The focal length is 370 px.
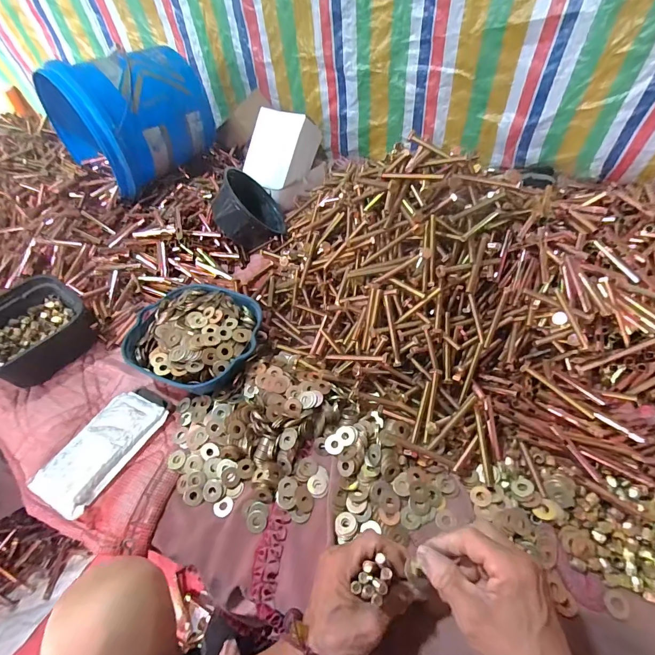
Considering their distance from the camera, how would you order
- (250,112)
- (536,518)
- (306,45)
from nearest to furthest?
(536,518)
(306,45)
(250,112)

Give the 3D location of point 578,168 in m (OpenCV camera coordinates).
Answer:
(0.578, -0.367, 0.854)

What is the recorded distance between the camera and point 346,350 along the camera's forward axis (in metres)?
0.583

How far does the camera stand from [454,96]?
0.861 m

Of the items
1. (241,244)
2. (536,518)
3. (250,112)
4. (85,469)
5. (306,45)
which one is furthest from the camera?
(250,112)

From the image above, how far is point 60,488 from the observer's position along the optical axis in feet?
1.508

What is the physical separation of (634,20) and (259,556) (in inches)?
40.18

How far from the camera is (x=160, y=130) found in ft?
2.617

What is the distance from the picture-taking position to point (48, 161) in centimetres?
94.5

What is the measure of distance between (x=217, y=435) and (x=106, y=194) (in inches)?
25.94

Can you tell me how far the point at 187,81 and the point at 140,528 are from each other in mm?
850

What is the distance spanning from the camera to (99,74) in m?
0.719

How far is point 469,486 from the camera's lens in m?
0.458

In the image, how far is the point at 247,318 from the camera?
59.0 cm

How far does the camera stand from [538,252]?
1.842 ft

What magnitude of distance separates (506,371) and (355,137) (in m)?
0.774

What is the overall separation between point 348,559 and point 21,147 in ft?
4.057

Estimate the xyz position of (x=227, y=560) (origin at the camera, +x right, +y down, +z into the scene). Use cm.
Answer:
(-11.6, 27.0, 43.0)

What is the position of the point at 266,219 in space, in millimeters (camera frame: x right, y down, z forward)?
(-136, -243, 835)

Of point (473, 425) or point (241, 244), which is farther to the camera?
point (241, 244)

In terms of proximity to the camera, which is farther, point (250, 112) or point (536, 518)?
point (250, 112)

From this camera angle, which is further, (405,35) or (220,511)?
(405,35)

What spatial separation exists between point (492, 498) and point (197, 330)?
1.505 feet
